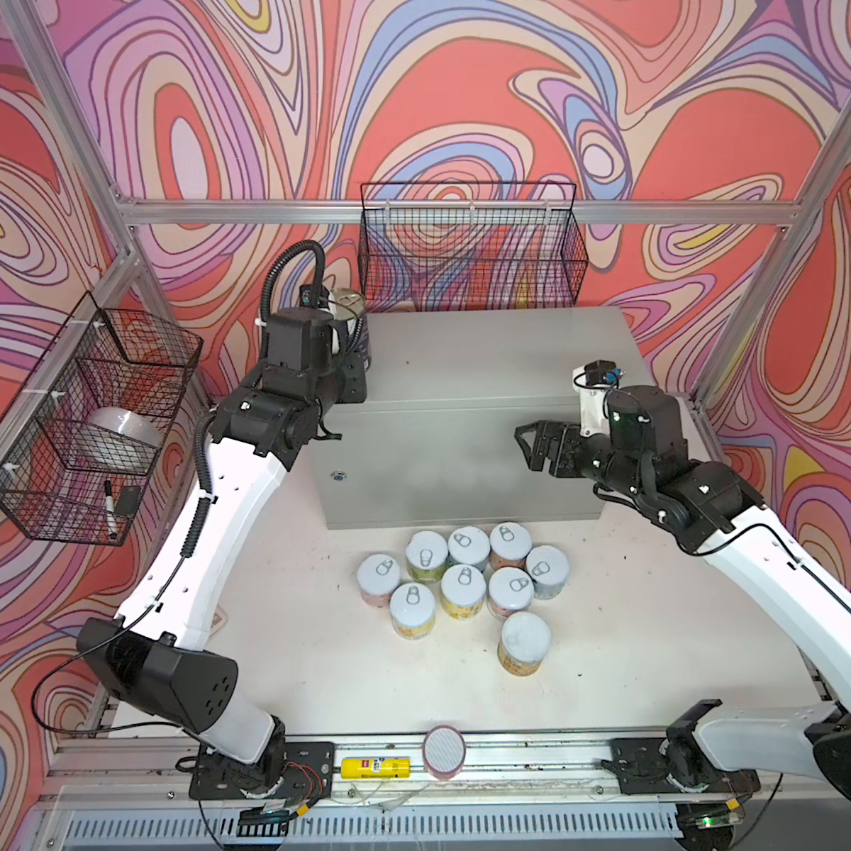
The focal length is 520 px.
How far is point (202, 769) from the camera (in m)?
0.74
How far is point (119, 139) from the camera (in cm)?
83.6
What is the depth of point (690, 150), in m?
0.87
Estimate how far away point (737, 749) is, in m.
0.59
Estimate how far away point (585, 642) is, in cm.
87.0
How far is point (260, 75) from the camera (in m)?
0.79
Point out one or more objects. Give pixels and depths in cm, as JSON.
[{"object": "yellow can pull tab", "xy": [412, 608], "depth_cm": 85.4}, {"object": "yellow can", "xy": [463, 586], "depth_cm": 87.4}, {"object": "teal can pull tab", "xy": [468, 544], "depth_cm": 92.5}, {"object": "orange pink can pull tab", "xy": [507, 540], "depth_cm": 93.0}, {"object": "teal can", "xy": [549, 566], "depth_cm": 90.0}, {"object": "pink can", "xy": [376, 574], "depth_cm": 89.1}]
